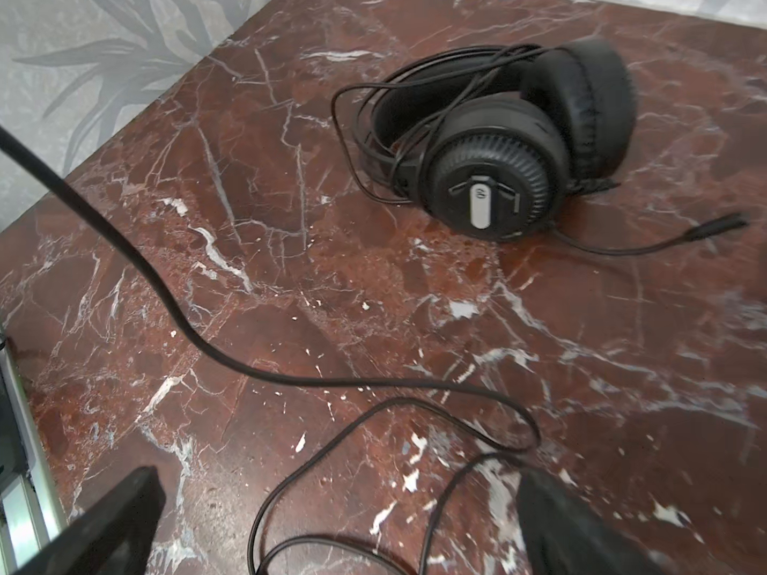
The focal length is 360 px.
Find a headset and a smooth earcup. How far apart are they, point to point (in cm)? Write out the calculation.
Headset: pixel (488, 132), depth ≈ 23.4 cm
Smooth earcup: pixel (577, 83), depth ≈ 23.6 cm
Difference in the image plane ≈ 6.7 cm
Depth difference = 23.6 − 23.4 = 0.2 cm
Total distance = √(difference in the image plane² + depth difference²) = √(6.7² + 0.2²) = 6.7 cm
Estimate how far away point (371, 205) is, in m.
0.359
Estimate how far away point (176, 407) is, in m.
0.317
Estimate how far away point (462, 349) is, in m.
0.275
